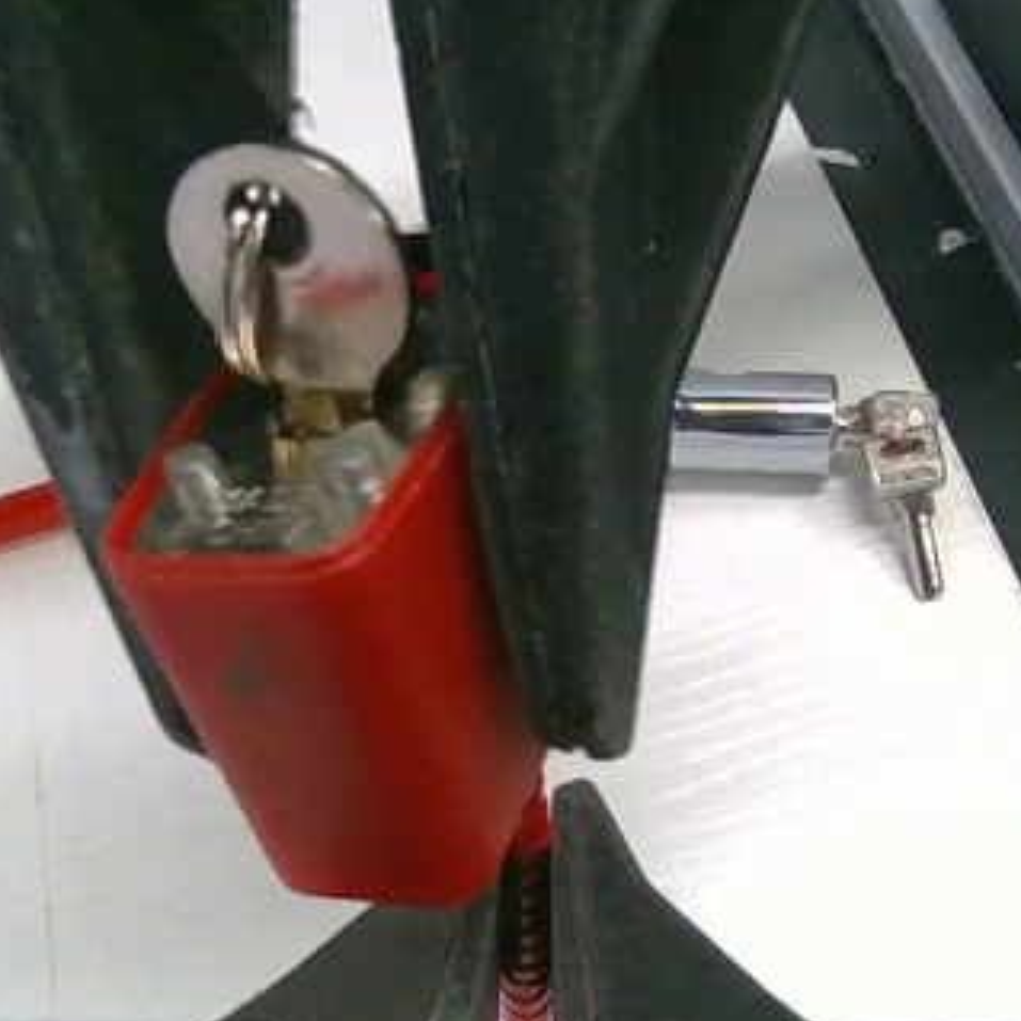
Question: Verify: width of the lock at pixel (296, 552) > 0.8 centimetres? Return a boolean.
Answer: True

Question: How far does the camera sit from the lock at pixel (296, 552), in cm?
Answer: 6.7 centimetres

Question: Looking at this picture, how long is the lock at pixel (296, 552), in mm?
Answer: 48 millimetres

